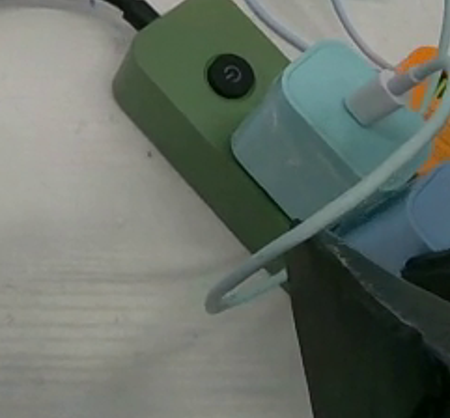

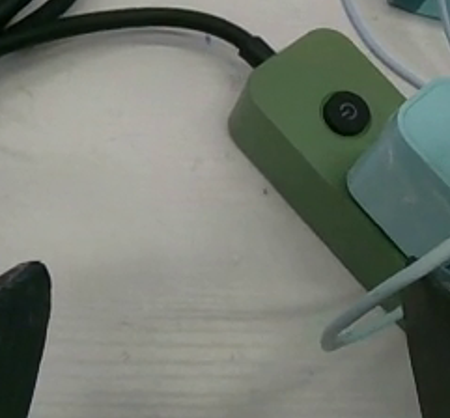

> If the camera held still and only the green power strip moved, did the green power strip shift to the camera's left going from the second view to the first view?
yes
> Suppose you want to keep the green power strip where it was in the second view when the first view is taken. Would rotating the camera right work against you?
yes
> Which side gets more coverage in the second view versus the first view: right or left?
left
